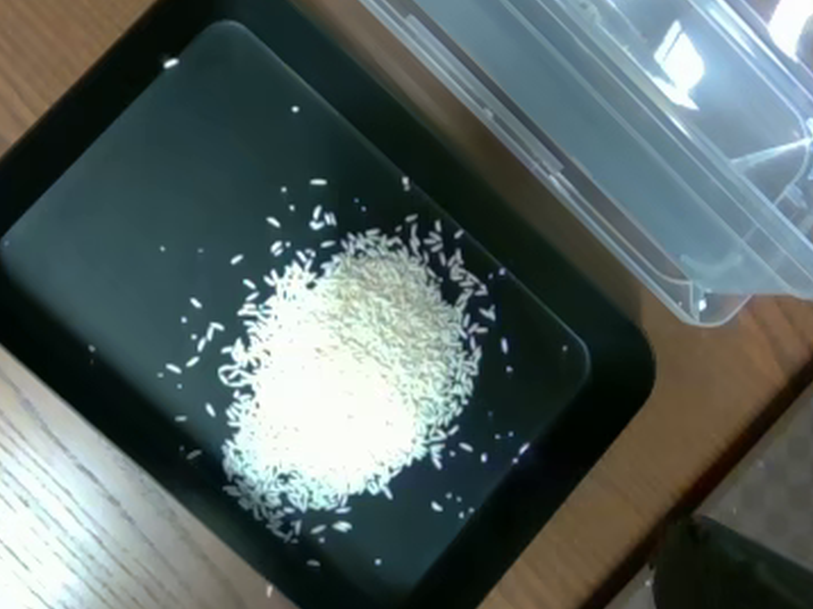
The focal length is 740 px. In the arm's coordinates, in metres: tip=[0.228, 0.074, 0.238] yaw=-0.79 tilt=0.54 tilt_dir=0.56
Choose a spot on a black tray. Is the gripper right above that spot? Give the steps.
Black tray: pixel (223, 112)
Going straight down, the gripper lands at: (234, 406)
Gap right in the picture ~ -0.007 m
Gap up in the picture ~ 0.138 m
Picture right, in the arm's axes = (cos(yaw), sin(yaw)) = (cos(-0.79), sin(-0.79)) = (0.704, -0.710)
Picture up, in the arm's axes = (-sin(yaw), cos(yaw)) = (0.710, 0.704)
Move = gap right * picture right + gap up * picture up = -0.007 * (0.704, -0.710) + 0.138 * (0.710, 0.704) = (0.093, 0.102) m
Target = tip + move = (0.228, 0.074) + (0.093, 0.102) = (0.321, 0.176) m
Distance to move = sqrt(0.093**2 + 0.102**2) = 0.138 m
Lined up (within 0.02 m)? 0.138 >= 0.02, so no
